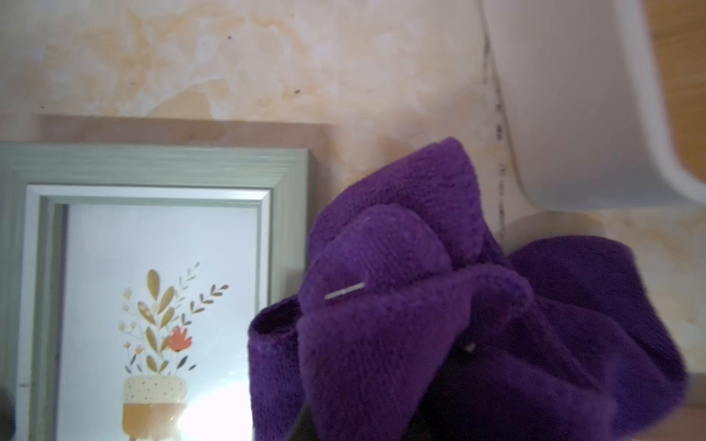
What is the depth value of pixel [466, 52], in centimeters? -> 13.7 centimeters
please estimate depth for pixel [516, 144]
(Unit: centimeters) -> 12.7 centimeters
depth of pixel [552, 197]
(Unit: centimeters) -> 11.5 centimeters
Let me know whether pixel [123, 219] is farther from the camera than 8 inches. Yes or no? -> No
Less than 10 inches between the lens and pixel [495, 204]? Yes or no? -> Yes
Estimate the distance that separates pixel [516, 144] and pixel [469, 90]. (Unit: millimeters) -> 37 millimeters
